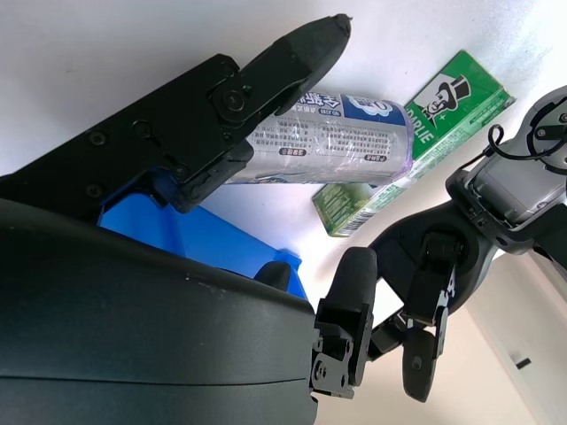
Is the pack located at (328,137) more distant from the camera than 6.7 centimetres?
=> Yes.
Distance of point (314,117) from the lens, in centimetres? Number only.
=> 14.7
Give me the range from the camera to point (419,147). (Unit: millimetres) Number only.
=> 204
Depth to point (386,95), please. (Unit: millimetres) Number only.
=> 199
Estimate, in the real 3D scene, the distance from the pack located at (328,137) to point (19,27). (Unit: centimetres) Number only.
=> 11.9
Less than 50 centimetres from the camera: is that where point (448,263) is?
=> Yes.
